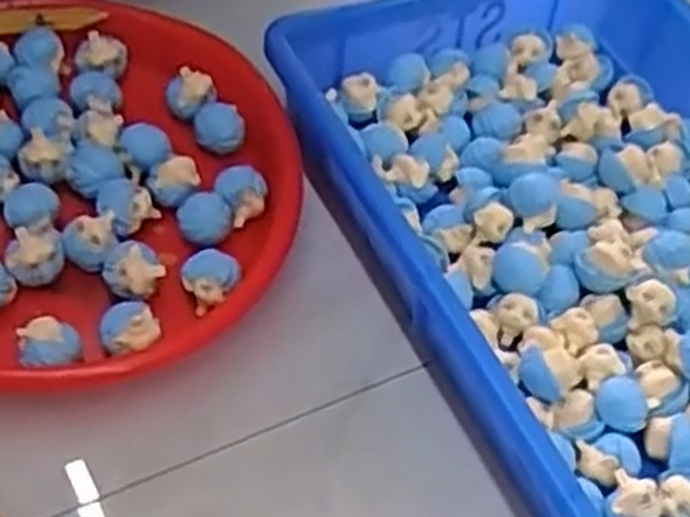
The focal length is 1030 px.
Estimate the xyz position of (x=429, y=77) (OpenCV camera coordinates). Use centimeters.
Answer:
(4.9, -10.3, 60.6)

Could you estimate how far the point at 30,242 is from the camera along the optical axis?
0.496 m

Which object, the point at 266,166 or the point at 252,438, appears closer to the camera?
the point at 252,438

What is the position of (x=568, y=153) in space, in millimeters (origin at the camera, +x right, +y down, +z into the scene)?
(125, -57, 578)

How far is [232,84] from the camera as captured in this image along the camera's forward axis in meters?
0.574

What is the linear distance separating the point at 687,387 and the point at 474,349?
0.369ft

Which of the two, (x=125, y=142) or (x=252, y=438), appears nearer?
(x=252, y=438)

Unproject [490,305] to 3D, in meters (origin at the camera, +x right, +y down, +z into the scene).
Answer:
(0.074, 0.024, 0.517)

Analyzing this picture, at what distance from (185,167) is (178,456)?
0.151 m

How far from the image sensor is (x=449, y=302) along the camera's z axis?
0.469 metres

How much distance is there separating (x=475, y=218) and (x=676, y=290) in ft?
0.357

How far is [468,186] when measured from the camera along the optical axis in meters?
0.552

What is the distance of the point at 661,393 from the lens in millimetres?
484

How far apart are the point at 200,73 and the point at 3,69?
0.105 meters

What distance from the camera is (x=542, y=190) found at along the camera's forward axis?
1.731 ft

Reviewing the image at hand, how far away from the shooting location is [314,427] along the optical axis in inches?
18.99

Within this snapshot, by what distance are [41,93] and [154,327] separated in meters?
0.165

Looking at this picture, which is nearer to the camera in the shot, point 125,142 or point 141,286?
point 141,286

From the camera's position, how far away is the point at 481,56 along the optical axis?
619mm

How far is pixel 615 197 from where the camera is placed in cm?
55.9

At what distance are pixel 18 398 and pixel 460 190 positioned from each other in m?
0.249
